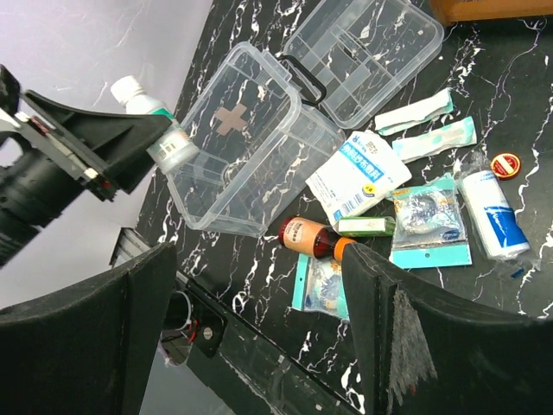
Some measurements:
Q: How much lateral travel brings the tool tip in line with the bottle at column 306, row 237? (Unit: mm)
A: Best guess: 46 millimeters to the right.
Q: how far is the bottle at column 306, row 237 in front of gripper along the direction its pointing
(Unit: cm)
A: Approx. 15.5 centimeters.
